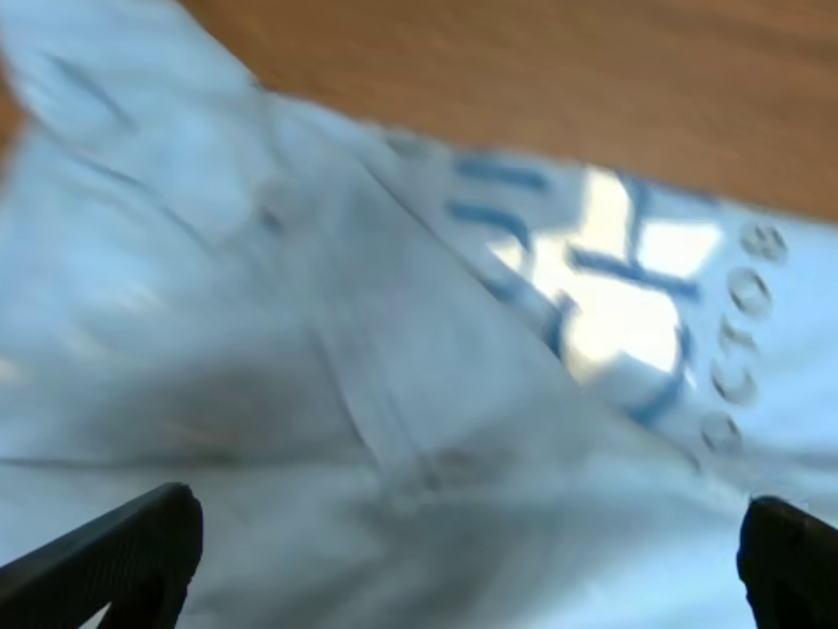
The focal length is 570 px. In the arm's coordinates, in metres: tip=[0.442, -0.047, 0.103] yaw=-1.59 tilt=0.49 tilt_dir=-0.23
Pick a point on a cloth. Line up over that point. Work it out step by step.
Cloth: pixel (439, 352)
Going straight down, the gripper lands at: (437, 416)
Gap right in the picture ≈ 0.000 m
Gap up in the picture ≈ 0.023 m
Picture right, in the arm's axes = (cos(yaw), sin(yaw)) = (cos(-1.59), sin(-1.59)) = (-0.019, -1.000)
Picture up, in the arm's axes = (-sin(yaw), cos(yaw)) = (1.000, -0.019)
Move = gap right × picture right + gap up × picture up = 0.000 × (-0.019, -1.000) + 0.023 × (1.000, -0.019) = (0.023, 0.000) m
New position = tip + move = (0.442, -0.047) + (0.023, 0.000) = (0.465, -0.047) m
Distance to move = √(0.023² + 0.000²) = 0.023 m
Lined up to begin with (within 0.02 m)? 0.023 ≥ 0.02, so no
